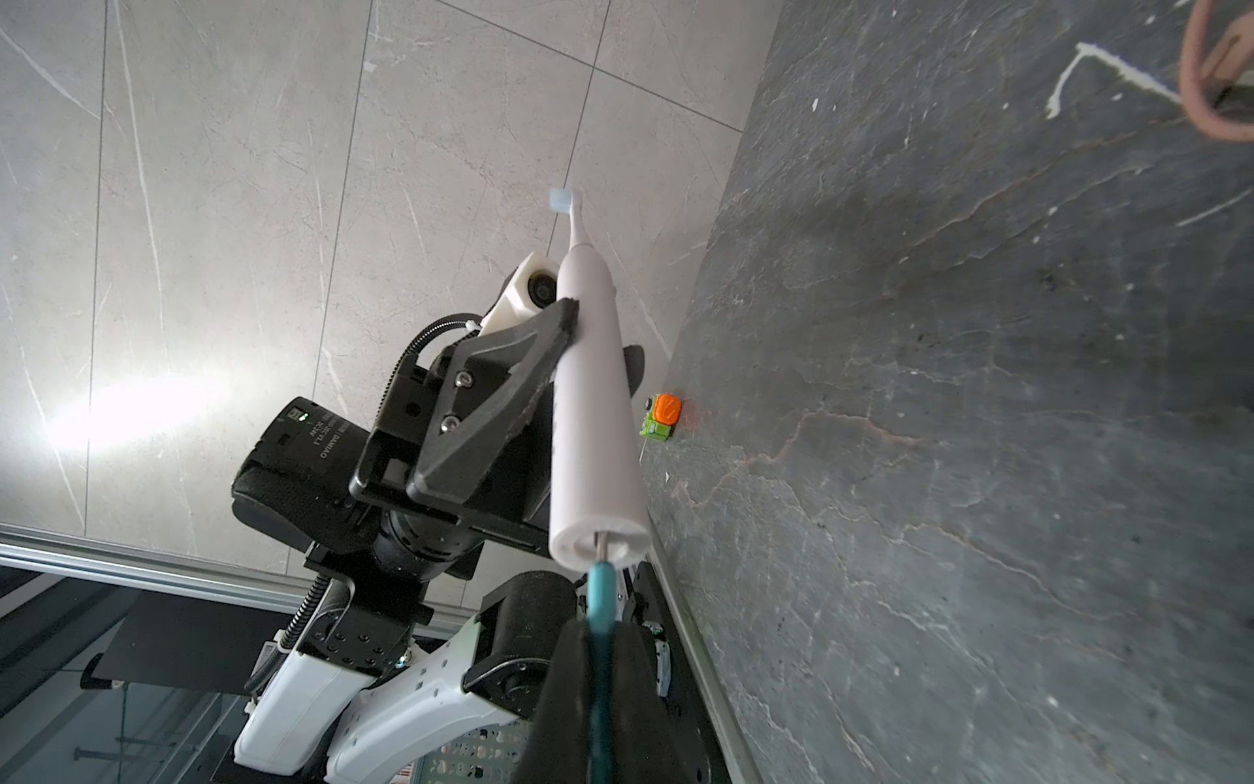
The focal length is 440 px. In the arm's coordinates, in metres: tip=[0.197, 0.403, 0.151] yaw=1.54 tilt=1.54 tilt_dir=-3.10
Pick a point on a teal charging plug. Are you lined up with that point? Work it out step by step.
Teal charging plug: pixel (601, 590)
Going straight down, the gripper lands at: (1092, 755)
Error right in the image ≈ 0.012 m (measured parallel to the ground, though from here the point appears left of the landing spot)
Error up in the image ≈ 0.002 m
Image right, in the arm's axes = (cos(yaw), sin(yaw)) = (cos(1.54), sin(1.54)) = (0.031, 1.000)
Image up, in the arm's axes = (-sin(yaw), cos(yaw)) = (-1.000, 0.031)
Move = error right × image right + error up × image up = 0.012 × (0.031, 1.000) + 0.002 × (-1.000, 0.031) = (-0.002, 0.012) m
New position = tip + move = (0.197, 0.403) + (-0.002, 0.012) = (0.195, 0.415) m
Distance to move = √((-0.002)² + 0.012²) = 0.012 m
Lined up (within 0.02 m)? 0.012 < 0.02, so yes
